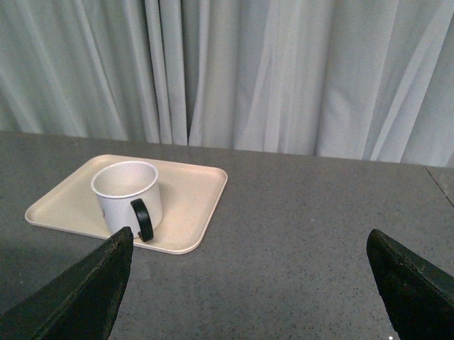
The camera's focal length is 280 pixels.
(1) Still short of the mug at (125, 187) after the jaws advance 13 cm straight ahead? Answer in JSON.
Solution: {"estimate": true}
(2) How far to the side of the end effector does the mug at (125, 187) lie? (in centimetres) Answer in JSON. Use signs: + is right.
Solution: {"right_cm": -17.7}
